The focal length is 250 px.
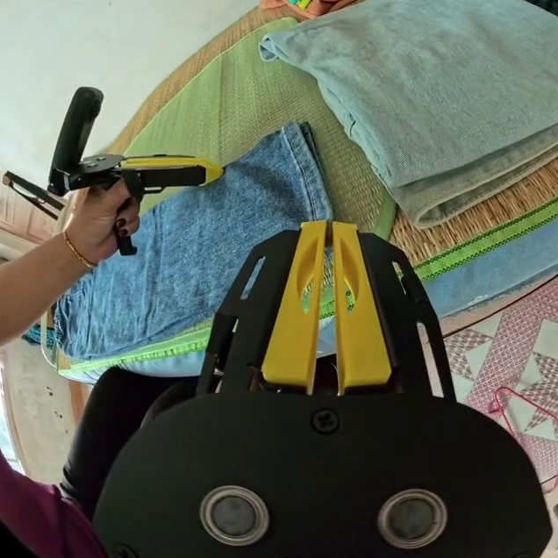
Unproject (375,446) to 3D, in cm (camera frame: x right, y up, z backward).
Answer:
(1.8, -3.7, -4.5)

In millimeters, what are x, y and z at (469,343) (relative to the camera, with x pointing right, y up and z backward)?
(605, -243, -647)

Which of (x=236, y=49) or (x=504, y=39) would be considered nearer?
(x=504, y=39)

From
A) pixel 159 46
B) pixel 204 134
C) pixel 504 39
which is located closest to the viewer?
pixel 504 39

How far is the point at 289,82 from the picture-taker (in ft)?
1.134

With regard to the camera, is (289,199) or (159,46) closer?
(289,199)

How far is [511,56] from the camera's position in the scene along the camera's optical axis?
0.335 feet

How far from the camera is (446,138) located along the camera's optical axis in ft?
0.482

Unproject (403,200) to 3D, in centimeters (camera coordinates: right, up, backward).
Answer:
(10.3, 6.4, -18.0)

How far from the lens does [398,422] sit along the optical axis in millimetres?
47

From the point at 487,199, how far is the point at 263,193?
256 mm

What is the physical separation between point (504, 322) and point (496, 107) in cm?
76.7

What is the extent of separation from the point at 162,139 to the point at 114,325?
49.7 cm

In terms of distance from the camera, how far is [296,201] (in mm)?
275

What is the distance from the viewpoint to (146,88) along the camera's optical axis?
0.894 m

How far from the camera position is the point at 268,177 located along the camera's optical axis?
306 millimetres

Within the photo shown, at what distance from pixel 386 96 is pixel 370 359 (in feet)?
0.733

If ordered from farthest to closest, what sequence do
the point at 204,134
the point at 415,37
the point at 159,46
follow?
the point at 159,46
the point at 204,134
the point at 415,37

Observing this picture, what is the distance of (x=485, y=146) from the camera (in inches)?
5.19

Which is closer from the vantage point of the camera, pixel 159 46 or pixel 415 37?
pixel 415 37

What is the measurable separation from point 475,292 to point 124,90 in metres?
1.491

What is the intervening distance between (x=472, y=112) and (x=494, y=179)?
64 mm

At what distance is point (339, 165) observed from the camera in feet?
0.852
